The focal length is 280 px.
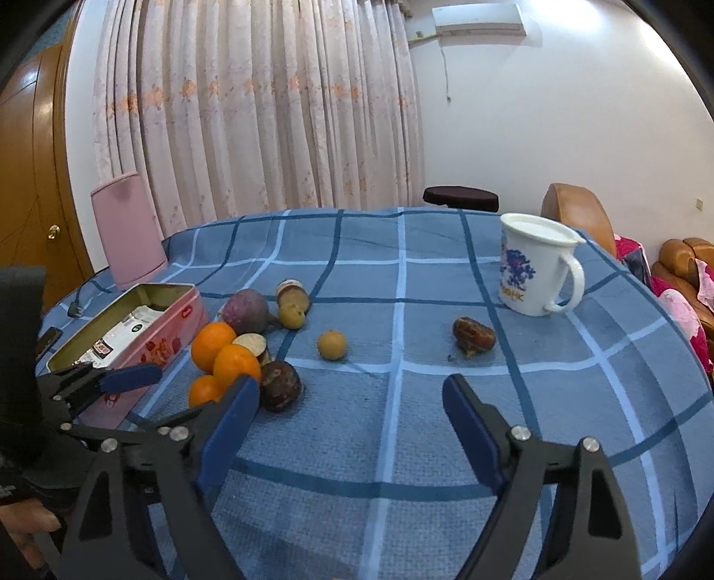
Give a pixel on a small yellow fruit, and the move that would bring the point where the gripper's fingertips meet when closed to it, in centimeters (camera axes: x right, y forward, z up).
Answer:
(331, 345), offset (-1.5, 9.6, 0.4)

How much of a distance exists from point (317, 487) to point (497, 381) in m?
0.158

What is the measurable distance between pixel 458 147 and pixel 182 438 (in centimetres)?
269.6

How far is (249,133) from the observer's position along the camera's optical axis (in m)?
1.100

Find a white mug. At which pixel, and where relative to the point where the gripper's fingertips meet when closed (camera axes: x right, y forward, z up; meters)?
[536,268], offset (0.189, 0.099, 0.074)

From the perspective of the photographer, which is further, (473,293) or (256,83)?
(256,83)

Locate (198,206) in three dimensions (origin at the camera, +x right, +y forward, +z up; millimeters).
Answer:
(-682, 1050, 451)

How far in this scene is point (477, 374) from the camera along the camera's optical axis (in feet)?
0.660

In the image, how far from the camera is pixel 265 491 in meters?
0.134

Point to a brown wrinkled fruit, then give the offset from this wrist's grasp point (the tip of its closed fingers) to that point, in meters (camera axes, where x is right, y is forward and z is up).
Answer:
(474,337), offset (0.101, 0.076, 0.010)

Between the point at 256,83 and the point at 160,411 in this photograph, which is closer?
the point at 160,411

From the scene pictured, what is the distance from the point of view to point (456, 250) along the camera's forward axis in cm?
37.9

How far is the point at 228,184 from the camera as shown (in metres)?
1.139

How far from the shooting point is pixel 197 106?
0.825 metres

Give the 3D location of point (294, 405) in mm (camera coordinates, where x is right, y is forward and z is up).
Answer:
(-41, 193, -75)

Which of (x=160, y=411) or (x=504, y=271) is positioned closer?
(x=160, y=411)

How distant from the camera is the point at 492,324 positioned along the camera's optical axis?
0.253m

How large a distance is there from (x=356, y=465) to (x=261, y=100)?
61.09 inches

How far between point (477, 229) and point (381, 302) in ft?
0.713

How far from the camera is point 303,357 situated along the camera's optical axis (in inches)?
9.40
